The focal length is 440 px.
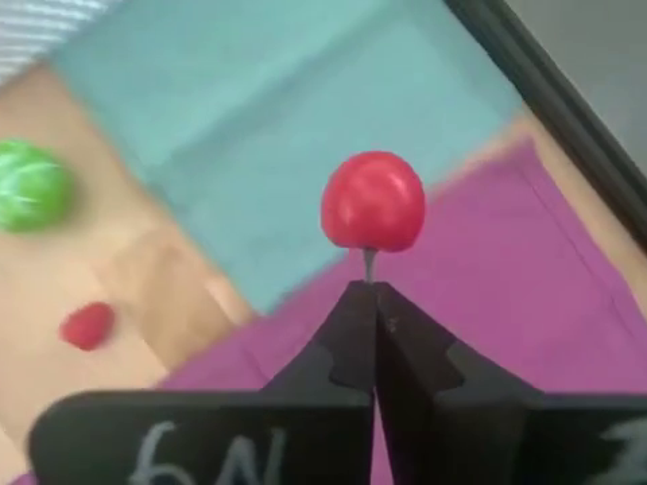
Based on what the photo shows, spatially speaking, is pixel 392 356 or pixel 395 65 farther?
pixel 395 65

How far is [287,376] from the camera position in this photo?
6.4 cm

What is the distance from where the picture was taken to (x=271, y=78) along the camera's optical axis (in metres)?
0.281

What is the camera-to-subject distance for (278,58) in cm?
28.2

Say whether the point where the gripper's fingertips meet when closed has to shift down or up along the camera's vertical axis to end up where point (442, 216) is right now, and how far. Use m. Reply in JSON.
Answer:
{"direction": "up", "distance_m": 0.034}

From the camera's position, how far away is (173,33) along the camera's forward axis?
0.279m

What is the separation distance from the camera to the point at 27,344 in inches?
10.15

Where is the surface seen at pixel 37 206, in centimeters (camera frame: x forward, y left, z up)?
(23.5, 15.4, 1.9)

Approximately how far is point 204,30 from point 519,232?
0.241m

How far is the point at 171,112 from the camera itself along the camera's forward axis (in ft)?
0.899

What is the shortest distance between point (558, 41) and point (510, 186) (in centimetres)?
11.8

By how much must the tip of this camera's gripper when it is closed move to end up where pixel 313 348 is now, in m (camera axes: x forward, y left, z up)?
(-0.036, 0.013, 0.000)

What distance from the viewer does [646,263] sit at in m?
0.282

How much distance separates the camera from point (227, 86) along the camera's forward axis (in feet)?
0.913

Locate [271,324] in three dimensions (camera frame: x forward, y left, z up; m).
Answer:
(0.263, 0.031, -0.049)

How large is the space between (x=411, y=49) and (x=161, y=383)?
0.263m

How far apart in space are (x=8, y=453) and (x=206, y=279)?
0.148 meters

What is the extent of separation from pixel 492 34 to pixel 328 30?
0.107 meters

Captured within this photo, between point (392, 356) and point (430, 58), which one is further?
point (430, 58)

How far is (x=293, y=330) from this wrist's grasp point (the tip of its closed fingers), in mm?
161

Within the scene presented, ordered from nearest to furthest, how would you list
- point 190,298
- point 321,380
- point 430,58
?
point 321,380 < point 190,298 < point 430,58

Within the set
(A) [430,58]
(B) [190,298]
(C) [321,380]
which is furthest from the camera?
(A) [430,58]

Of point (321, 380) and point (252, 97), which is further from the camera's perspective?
point (252, 97)

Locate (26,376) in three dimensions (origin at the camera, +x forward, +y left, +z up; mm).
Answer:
(256, 173, -78)

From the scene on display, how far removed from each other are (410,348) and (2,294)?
10.93 inches

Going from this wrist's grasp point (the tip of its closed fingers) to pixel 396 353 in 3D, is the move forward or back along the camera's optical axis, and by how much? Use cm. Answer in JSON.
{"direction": "back", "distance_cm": 3.2}

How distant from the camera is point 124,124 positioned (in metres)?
0.272
